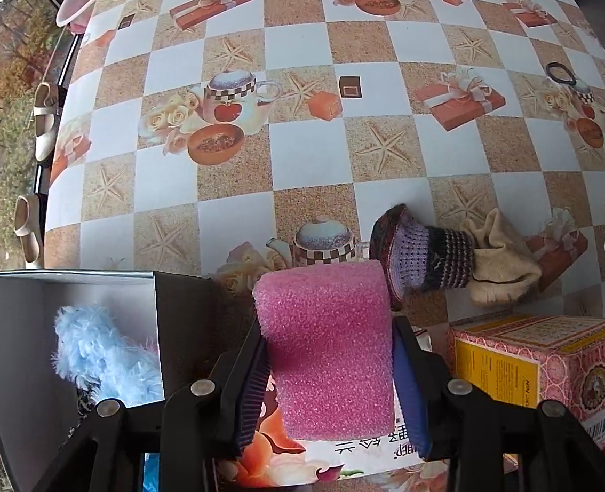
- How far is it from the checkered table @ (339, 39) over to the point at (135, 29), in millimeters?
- 252 mm
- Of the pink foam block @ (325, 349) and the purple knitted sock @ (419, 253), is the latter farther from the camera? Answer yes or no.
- yes
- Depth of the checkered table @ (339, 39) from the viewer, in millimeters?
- 285 mm
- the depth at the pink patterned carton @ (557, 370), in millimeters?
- 104 mm
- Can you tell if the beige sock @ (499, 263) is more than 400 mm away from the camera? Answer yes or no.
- no
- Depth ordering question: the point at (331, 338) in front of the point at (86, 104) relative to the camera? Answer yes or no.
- yes
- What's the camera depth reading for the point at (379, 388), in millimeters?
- 107 mm
